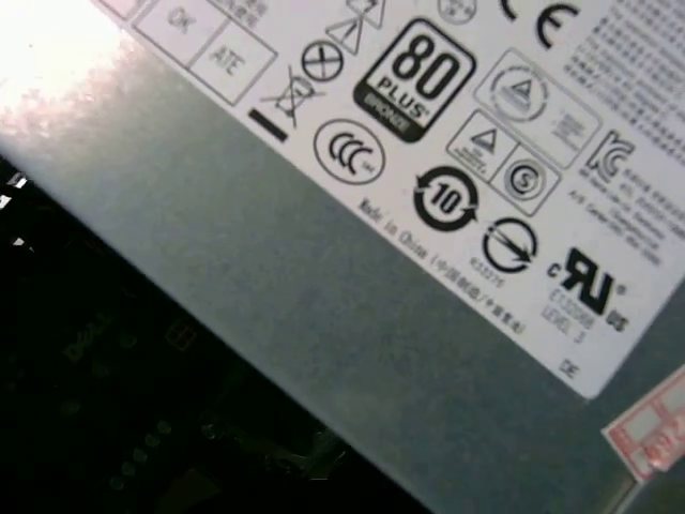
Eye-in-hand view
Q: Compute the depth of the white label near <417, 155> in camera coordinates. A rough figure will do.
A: around 4 centimeters
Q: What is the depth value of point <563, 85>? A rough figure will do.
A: around 5 centimeters
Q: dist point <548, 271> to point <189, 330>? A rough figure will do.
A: around 17 centimeters
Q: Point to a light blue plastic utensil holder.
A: not in the image
